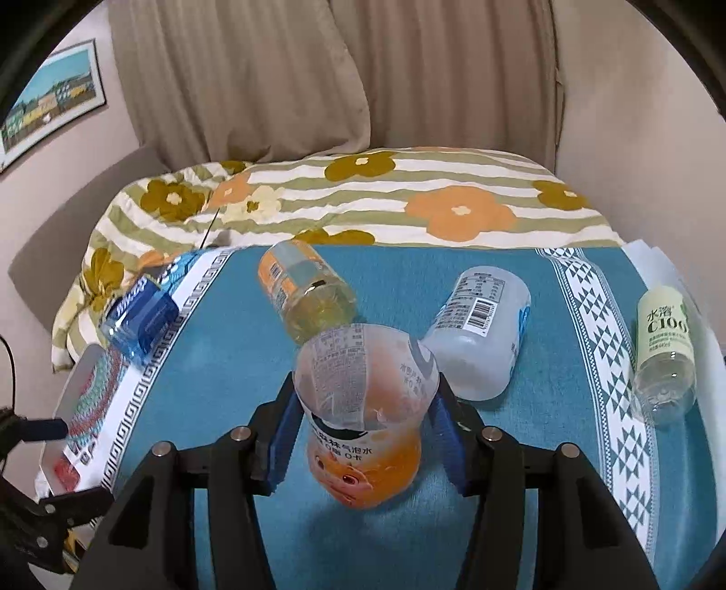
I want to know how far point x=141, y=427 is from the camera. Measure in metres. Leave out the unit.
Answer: 0.184
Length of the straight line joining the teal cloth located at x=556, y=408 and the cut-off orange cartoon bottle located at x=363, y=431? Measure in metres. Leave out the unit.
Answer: 0.153
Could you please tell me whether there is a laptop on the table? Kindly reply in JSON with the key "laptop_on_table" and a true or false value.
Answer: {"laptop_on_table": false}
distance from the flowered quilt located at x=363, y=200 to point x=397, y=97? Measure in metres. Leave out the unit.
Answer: 0.740
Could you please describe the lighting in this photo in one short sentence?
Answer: The scene is evenly and fairly brightly lit, so the objects are easy to see.
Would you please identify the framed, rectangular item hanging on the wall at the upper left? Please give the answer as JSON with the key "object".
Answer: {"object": "framed picture"}
